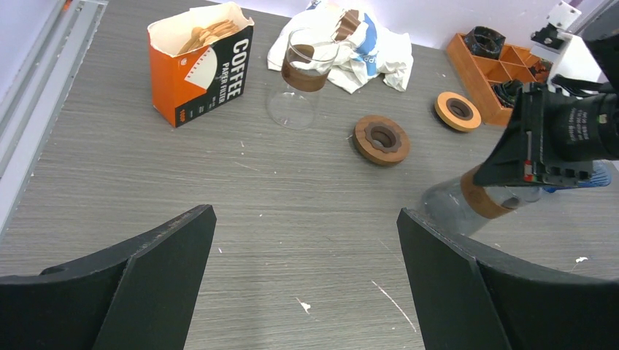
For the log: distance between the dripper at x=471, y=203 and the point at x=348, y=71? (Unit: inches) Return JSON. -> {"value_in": 13.2}
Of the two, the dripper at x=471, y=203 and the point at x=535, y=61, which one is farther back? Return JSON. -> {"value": "point at x=535, y=61"}
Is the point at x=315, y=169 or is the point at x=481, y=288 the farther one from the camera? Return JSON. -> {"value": "point at x=315, y=169"}
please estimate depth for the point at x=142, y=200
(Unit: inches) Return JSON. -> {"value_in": 15.2}
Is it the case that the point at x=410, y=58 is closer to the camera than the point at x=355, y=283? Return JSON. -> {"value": false}
